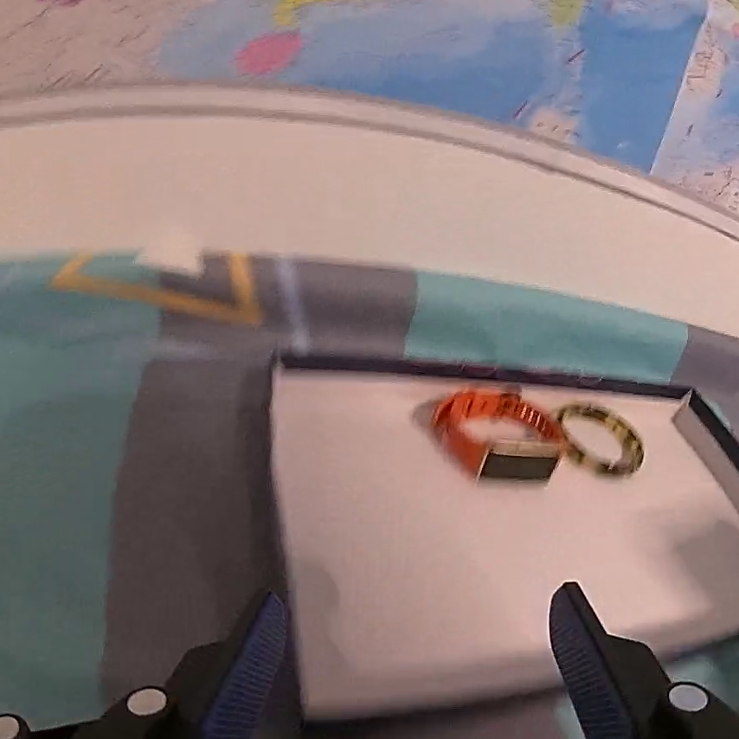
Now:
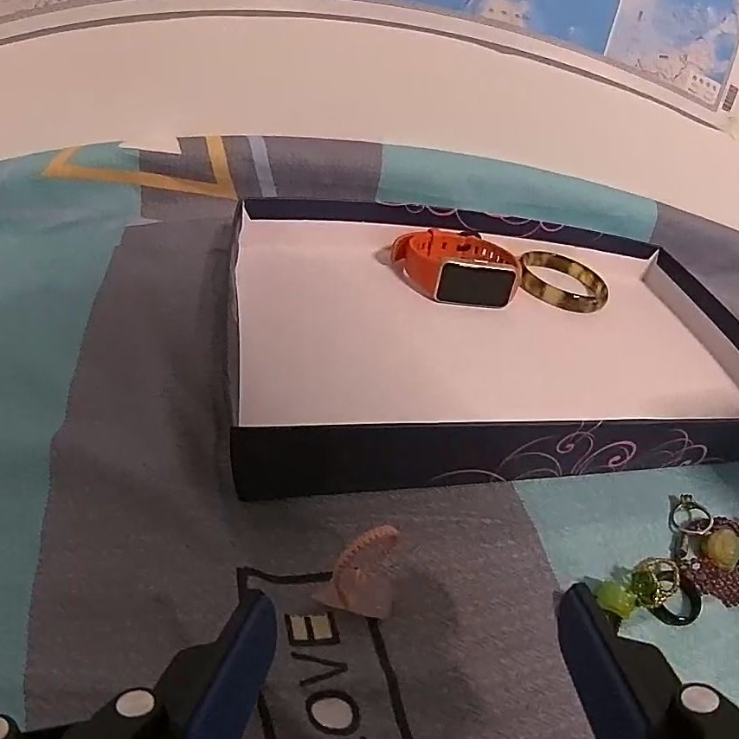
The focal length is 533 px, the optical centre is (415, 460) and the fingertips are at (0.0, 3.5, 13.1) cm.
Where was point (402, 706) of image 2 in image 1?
out of view
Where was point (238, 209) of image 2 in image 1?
[271, 361]
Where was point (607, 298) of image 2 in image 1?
[642, 459]
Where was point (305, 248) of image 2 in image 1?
[341, 409]
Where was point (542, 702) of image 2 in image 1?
out of view
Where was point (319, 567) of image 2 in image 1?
out of view
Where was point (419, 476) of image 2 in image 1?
[471, 698]
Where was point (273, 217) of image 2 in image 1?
[308, 374]
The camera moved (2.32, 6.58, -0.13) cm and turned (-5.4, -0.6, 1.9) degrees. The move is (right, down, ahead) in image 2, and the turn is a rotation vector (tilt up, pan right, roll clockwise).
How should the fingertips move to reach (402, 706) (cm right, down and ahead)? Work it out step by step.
Same point in image 1: out of view, so can't triangulate
Depth by eye ≈ 13.1 cm
Right of the camera ≈ -0.3 cm
Down from the camera ≈ 6.6 cm
Offset = (right, down, depth) − fingertips = (-0.3, 6.6, 13.1) − (0.0, 3.5, 13.1) = (-0.3, 3.1, 0.0) cm
Would closing now pinch that exact spot? no
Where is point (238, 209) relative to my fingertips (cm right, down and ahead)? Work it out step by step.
Same point in image 1: (271, 361)
Lens distortion: too large to triangulate
Depth by eye ≈ 24.7 cm
Right of the camera ≈ -9.3 cm
Down from the camera ≈ -13.2 cm
Offset = (right, down, depth) − fingertips = (-9.3, -13.2, 24.7) − (0.0, 3.5, 13.1) = (-9.3, -16.7, 11.6) cm
Would closing now pinch that exact spot? no
